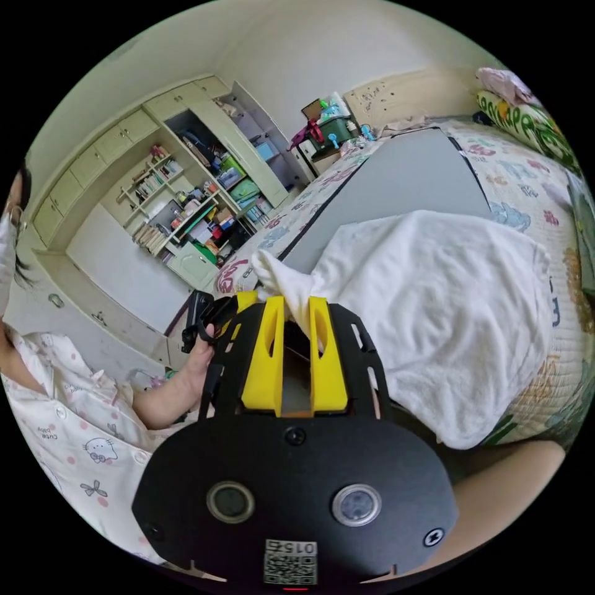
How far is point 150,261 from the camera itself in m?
4.94

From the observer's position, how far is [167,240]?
14.284 ft

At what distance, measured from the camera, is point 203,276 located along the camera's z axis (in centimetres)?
545.7

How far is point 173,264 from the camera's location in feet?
15.77

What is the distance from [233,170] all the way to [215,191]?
0.96m

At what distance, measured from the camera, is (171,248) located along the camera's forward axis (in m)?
4.65

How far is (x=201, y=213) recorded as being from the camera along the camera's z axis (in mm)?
4922

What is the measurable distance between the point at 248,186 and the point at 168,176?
3000 millimetres

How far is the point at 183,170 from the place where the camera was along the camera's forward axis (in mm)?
4306

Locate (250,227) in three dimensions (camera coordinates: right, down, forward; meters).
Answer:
(-1.588, -2.705, 5.480)

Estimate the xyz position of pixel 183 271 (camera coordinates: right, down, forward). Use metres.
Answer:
(-3.797, -1.195, 5.045)

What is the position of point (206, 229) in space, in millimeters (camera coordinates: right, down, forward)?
(-3193, -2722, 5306)

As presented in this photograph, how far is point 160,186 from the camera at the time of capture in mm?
4029

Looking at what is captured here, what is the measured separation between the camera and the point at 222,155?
169.29 inches
